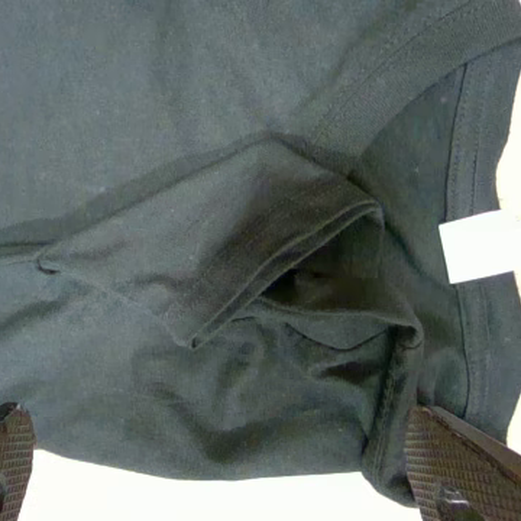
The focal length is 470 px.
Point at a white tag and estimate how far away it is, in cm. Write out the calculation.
Position in the image: (481, 243)
Opposite edges: (445, 254), (518, 237)
Apparent size = sqrt((518 - 445)**2 + (254 - 237)**2) = 75 px
True size ~ 3.2 cm
Depth = focal length * true size / apparent size = 470 * 3.2 / 75 = 20.1 cm
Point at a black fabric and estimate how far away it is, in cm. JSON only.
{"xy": [109, 197], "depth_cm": 23.8}
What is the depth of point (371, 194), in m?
0.22
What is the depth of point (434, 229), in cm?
21.4
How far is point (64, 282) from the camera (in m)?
0.25
